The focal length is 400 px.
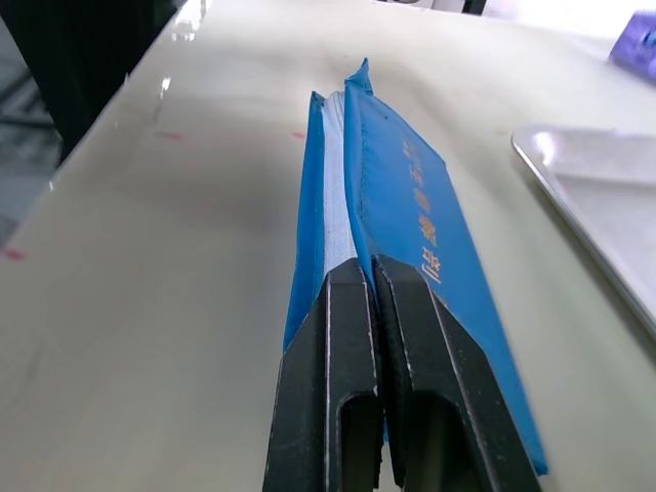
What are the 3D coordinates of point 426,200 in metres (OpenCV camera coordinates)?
(0.042, -0.017, 0.168)

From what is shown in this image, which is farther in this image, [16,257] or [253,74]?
[253,74]

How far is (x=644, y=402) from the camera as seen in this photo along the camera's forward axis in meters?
0.148

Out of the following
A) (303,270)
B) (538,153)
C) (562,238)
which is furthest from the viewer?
(538,153)

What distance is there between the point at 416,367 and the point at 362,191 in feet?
0.254

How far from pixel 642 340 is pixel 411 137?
0.137 meters

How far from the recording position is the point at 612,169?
284 mm

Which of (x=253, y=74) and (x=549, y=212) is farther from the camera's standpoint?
(x=253, y=74)

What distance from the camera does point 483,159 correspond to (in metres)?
0.274

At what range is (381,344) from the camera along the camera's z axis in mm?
70

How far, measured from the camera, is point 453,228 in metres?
0.181

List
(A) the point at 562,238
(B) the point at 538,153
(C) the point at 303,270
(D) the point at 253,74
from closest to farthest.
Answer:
(C) the point at 303,270 → (A) the point at 562,238 → (B) the point at 538,153 → (D) the point at 253,74

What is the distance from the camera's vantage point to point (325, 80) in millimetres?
353

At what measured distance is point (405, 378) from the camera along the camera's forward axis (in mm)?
60

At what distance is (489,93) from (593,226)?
203 mm

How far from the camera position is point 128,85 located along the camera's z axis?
295 millimetres

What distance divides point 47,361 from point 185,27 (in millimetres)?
392

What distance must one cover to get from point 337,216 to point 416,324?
0.057 meters

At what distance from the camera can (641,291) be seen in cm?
17.7

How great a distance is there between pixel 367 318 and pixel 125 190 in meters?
0.179

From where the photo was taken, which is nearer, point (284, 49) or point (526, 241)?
point (526, 241)

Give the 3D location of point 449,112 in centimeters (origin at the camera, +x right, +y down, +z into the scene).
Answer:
(10.2, -10.6, 33.2)

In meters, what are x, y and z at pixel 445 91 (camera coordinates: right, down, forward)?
(0.110, -0.137, 0.369)
